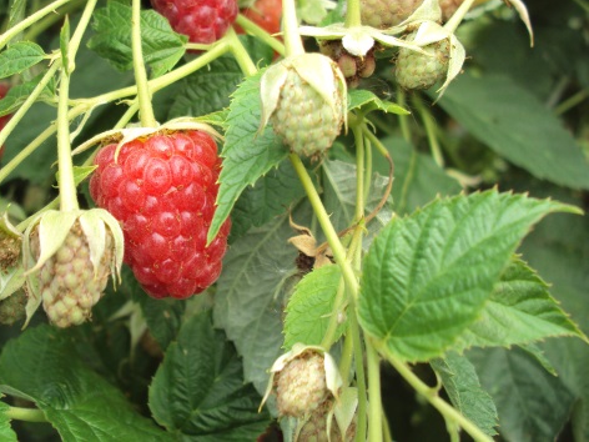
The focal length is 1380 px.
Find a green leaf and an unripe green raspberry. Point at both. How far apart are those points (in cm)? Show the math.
Green leaf: at (442, 269), depth ~ 19.8 cm
Unripe green raspberry: at (73, 277), depth ~ 20.4 cm
Difference in the image plane ~ 5.4 cm
Depth difference = 20.4 - 19.8 = 0.6 cm
Distance = sqrt(difference in the image plane**2 + depth difference**2) = sqrt(5.4**2 + 0.6**2) = 5.4 cm
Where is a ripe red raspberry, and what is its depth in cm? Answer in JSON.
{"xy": [165, 209], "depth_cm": 22.3}
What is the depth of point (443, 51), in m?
0.23
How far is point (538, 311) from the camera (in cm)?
20.4
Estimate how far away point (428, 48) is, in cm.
22.5
